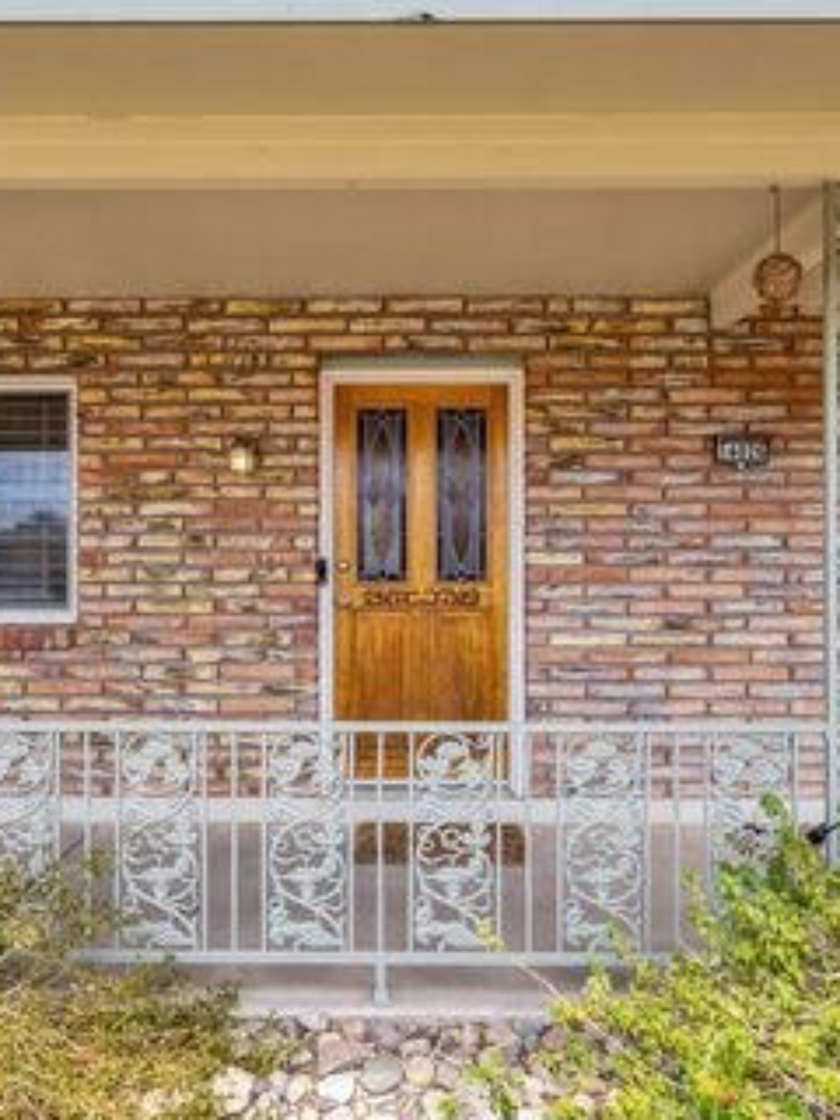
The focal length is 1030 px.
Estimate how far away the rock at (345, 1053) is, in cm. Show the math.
Edges: (318, 1052), (367, 1052)
Physical size ≈ 13.5 cm
Apparent size = 367 - 318 = 49 px
Distance from the camera = focal length × physical size / apparent size = 1030 × 13.5 / 49 = 283.8 cm
